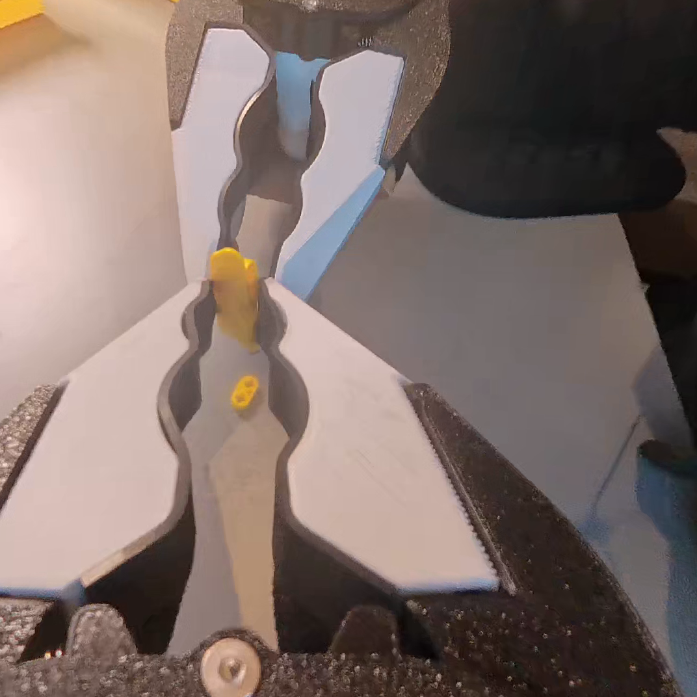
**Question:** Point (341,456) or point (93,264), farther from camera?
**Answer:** Between point (341,456) and point (93,264), the object deeper in the scene is point (93,264).

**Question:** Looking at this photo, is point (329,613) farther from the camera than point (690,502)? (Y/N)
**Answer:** N

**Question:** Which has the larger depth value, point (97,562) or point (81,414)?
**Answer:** Of point (97,562) and point (81,414), the one with the larger depth is point (81,414).

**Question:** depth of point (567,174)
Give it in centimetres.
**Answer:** The depth of point (567,174) is 33.3 centimeters.

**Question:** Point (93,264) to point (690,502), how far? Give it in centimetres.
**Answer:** Measured point to point, point (93,264) and point (690,502) are 27.8 centimeters apart.

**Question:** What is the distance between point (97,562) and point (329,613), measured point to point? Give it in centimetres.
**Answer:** Measured point to point, point (97,562) and point (329,613) are 3.3 centimeters apart.

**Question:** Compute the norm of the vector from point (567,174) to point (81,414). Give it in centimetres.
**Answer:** The actual distance between point (567,174) and point (81,414) is close to 32.2 centimeters.

